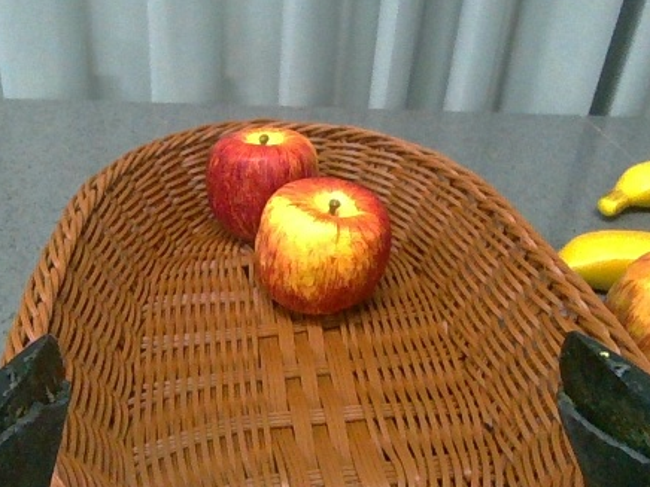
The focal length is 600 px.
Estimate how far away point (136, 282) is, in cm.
33.4
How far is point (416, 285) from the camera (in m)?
0.350
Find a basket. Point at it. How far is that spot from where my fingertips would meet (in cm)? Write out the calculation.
Where the fingertips would meet: pixel (299, 342), depth ≈ 10.2 cm
Basket: pixel (385, 431), depth ≈ 25.6 cm
Forward = object depth - fingertip depth = 25.6 - 10.2 = 15.4 cm
Right of the fingertips ≈ 5.1 cm
Down from the fingertips ≈ 7.1 cm
Straight-line distance = √(forward² + right² + down²) = √(15.4² + 5.1² + 7.1²) = 17.7 cm
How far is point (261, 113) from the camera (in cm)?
64.3
